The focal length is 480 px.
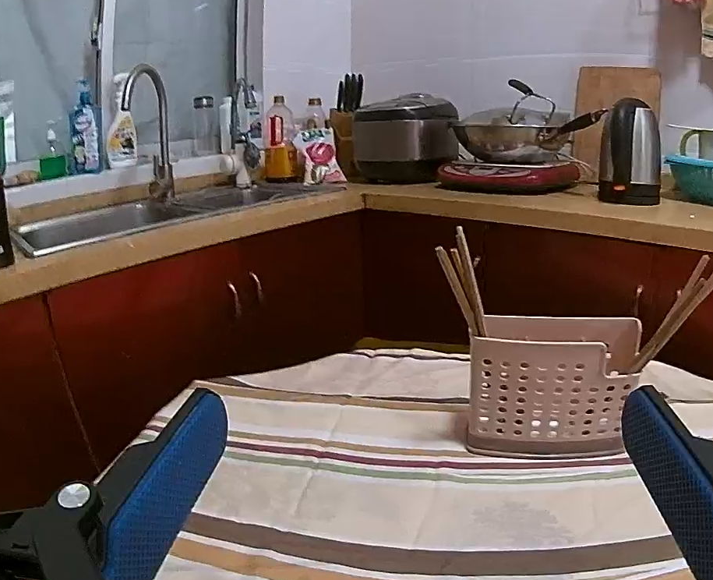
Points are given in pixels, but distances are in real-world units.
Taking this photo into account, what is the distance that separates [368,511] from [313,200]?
2.531ft

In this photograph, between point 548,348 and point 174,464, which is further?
point 548,348

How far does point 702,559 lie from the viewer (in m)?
0.062

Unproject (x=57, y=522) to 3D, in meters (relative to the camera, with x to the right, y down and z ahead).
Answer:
(-0.055, 0.042, 0.067)

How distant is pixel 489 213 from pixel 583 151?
51.8 centimetres

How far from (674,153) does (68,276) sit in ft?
4.325

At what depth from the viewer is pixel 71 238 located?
31.71 inches

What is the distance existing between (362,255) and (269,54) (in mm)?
859

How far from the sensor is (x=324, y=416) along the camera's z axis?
0.596 m

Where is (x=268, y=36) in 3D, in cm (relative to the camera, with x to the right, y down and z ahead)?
(-33.5, -87.5, 150.3)

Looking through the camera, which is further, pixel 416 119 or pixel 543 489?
pixel 416 119

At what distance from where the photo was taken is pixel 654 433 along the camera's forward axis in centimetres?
8.9

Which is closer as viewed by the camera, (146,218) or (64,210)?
(146,218)

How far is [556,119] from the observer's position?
3.363 ft

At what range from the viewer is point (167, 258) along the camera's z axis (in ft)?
2.718

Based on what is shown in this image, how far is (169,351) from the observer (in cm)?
86.1

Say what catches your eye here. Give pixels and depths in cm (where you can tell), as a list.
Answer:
- wooden countertop (621, 224): 76.4 cm
- sink (114, 220)
- pink perforated utensil holder (547, 399): 45.5 cm
- striped tablecloth (426, 551): 37.9 cm

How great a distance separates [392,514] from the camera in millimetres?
428
